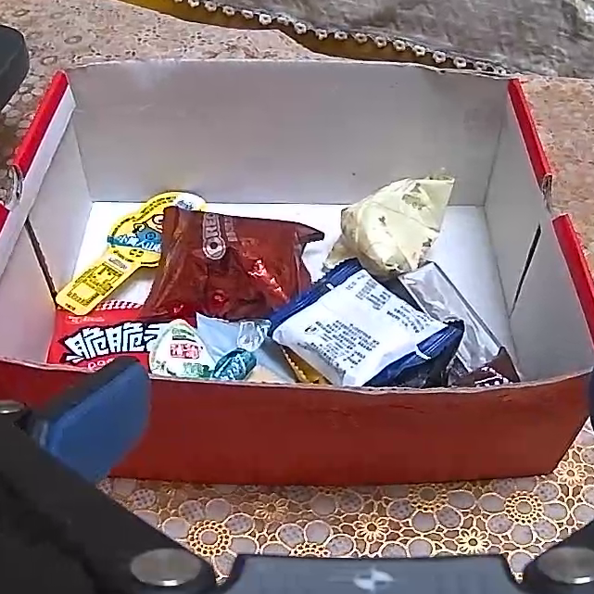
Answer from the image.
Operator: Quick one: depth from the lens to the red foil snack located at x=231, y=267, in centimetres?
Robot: 36.4 centimetres
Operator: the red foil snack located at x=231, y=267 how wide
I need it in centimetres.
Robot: 5.7 centimetres
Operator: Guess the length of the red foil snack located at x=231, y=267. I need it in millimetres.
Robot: 83 millimetres
